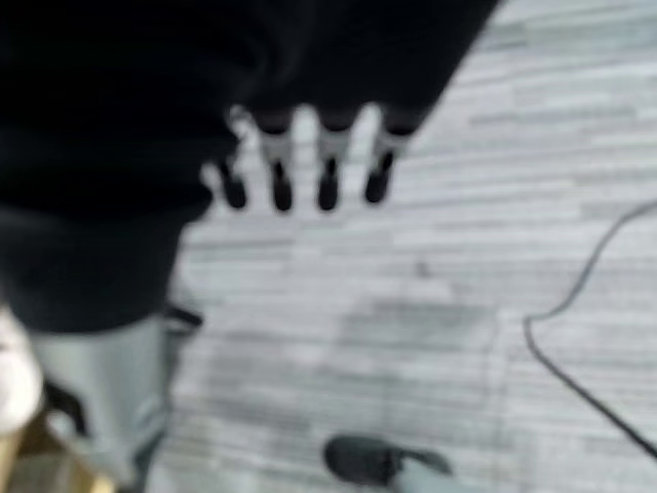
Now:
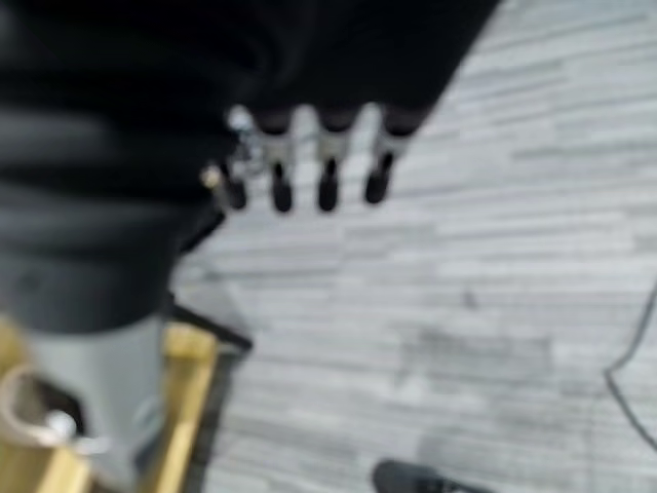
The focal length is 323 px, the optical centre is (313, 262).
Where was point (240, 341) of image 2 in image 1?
[190, 318]
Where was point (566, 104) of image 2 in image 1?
[524, 69]
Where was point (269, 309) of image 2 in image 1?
[220, 283]
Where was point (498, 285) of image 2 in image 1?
[450, 254]
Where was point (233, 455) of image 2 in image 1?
[182, 434]
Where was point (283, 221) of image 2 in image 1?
hidden
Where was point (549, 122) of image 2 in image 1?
[507, 88]
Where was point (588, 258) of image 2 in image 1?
[537, 226]
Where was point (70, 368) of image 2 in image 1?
on the gripper
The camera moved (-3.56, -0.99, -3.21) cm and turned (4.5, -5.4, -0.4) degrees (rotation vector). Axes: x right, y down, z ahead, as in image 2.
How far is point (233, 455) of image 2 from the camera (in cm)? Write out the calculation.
Match in image 1: (182, 434)
Lens distortion: small
With the camera's turn undone = (182, 434) rotated by (-4.5, 5.4, 0.4) degrees = (210, 461)
Disparity in x = 210 - 233 = -23 px
Pixels from centre = 210 - 313 = -103 px
Depth = (focal length × move right - pixels from centre × move ahead) / disparity = (323 × (-3.56) - (-103) × (-3.21)) / (-23) = (-1149.88 - 330.63) / (-23) = -1480.51 / (-23) = 64.4 cm
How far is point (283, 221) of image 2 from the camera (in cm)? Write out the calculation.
Match in image 1: hidden, so can't triangulate
Depth by eye ≈ 90.7 cm
